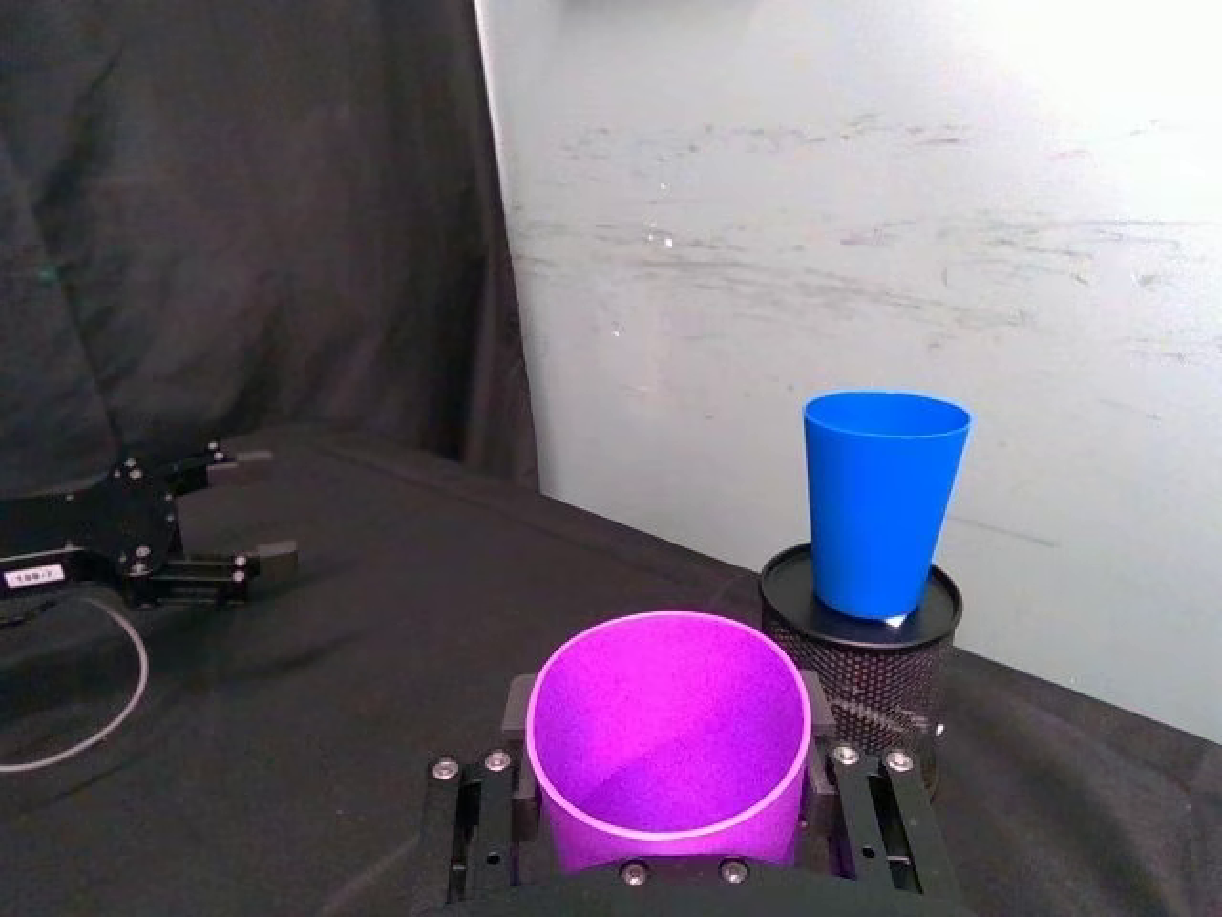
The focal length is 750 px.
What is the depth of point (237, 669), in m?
0.443
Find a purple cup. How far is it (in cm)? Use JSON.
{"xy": [669, 717], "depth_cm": 16.8}
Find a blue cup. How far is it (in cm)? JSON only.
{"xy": [884, 449], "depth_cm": 27.0}
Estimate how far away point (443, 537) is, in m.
0.592
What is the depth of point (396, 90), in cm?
84.8
